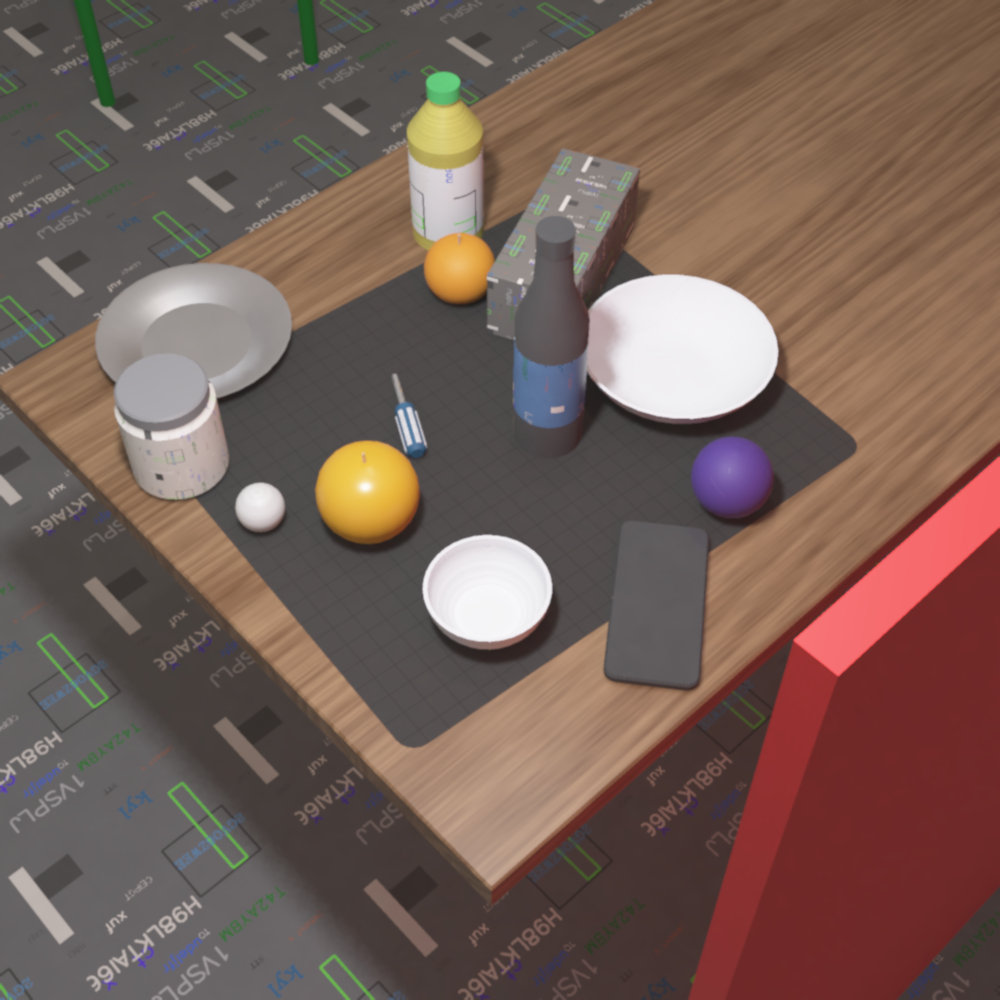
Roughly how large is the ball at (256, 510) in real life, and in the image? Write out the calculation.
Real size ≈ 3.8 cm
Opposite edges: (243, 524), (277, 490)
Size in the image = sqrt((277 - 243)^2 + (524 - 490)^2) = 48 px
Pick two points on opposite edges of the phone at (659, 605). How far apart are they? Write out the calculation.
Real size ≈ 7.3 cm
Opposite edges: (611, 600), (704, 610)
Size in the image = sqrt((704 - 611)^2 + (610 - 600)^2) = 94 px
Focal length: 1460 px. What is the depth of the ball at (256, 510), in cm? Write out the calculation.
Distance = focal length * real size / size in the image = 1460 * 3.8 / 48 = 115.6 cm
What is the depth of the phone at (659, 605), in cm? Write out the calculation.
Distance = focal length * real size / size in the image = 1460 * 7.3 / 94 = 113.4 cm
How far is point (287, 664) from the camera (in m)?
1.13
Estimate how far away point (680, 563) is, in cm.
117.5
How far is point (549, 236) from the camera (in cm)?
108.5
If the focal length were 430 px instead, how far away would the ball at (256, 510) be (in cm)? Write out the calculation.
Distance = focal length * real size / size in the image = 430 * 3.8 / 48 = 34.0 cm
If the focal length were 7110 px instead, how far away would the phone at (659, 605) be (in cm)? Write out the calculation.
Distance = focal length * real size / size in the image = 7110 * 7.3 / 94 = 552.2 cm
